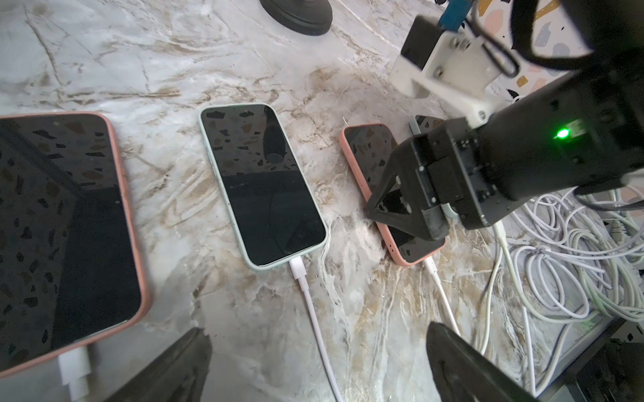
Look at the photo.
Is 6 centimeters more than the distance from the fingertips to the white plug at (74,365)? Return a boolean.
false
